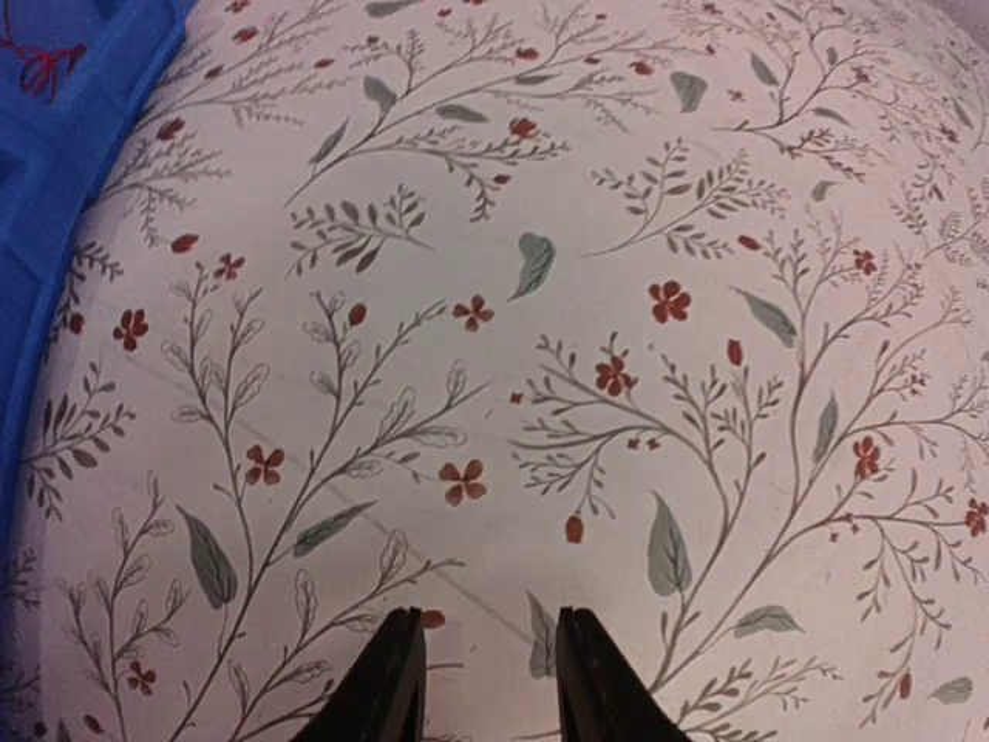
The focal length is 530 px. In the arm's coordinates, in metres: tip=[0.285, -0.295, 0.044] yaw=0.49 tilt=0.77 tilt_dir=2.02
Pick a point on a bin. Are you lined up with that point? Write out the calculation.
Bin: pixel (62, 170)
Going straight down, the gripper lands at: (484, 601)
Error right in the picture ≈ -0.162 m
Error up in the picture ≈ 0.135 m
Picture right, in the arm's axes = (cos(yaw), sin(yaw)) = (cos(0.49), sin(0.49)) = (0.882, 0.471)
Picture up, in the arm's axes = (-sin(yaw), cos(yaw)) = (-0.471, 0.882)
Move = error right · picture right + error up · picture up = -0.162 · (0.882, 0.471) + 0.135 · (-0.471, 0.882) = (-0.206, 0.043) m
New position = tip + move = (0.285, -0.295) + (-0.206, 0.043) = (0.079, -0.252) m
Length of the move = √((-0.206)² + 0.043²) = 0.210 m
Lined up (within 0.02 m)? 0.210 ≥ 0.02, so no
